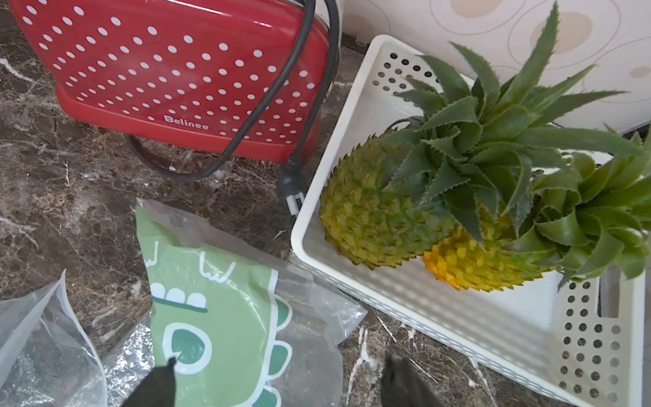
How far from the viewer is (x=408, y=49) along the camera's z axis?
1.256 ft

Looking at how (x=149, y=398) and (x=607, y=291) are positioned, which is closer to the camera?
(x=149, y=398)

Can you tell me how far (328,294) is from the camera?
0.284 meters

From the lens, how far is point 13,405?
9.98 inches

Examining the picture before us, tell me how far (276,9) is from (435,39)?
13.41 inches

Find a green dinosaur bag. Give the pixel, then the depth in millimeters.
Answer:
[217,309], 246 millimeters

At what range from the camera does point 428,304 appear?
0.389 metres

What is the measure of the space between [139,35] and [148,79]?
4.6 centimetres

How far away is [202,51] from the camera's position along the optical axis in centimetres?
22.4

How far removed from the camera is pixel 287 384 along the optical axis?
258 mm

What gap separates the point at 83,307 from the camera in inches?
11.34

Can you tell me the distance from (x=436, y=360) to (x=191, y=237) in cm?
28.9

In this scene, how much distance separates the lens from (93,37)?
0.700 ft

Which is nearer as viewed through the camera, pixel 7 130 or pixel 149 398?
pixel 149 398

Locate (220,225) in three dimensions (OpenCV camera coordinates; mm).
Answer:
(-115, 22, 348)

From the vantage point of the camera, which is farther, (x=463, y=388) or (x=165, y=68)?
(x=463, y=388)

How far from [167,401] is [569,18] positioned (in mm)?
531

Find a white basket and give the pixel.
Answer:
(448, 324)

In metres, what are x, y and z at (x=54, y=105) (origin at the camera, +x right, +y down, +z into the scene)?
(-0.297, -0.100, 0.324)
